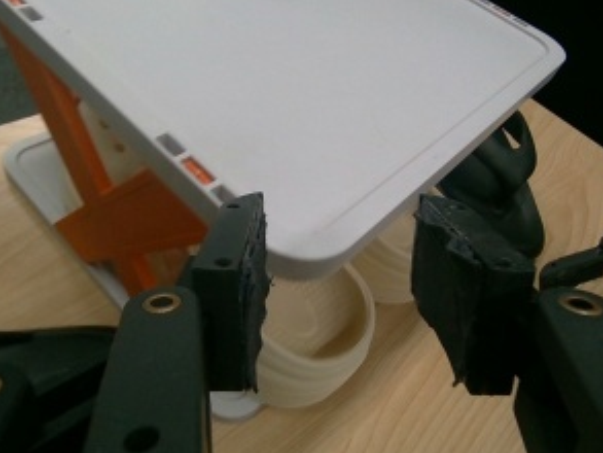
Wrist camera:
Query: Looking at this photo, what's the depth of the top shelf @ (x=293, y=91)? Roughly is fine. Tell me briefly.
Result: Depth: 7 in.
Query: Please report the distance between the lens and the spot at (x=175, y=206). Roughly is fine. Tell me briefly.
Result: Maybe 6 in.
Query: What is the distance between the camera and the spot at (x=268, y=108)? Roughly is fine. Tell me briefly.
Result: I'd say 7 in.
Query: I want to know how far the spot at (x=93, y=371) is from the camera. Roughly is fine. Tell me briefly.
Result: Its depth is about 3 in.
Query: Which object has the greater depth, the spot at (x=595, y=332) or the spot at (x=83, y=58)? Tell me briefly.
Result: The more distant is the spot at (x=83, y=58).
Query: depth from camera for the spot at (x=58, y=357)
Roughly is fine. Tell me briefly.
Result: Close to 9 in.
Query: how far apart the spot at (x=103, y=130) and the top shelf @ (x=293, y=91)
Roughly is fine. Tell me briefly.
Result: The distance is about 3 in.
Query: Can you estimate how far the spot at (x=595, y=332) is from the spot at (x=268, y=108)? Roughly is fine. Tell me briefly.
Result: 5 in
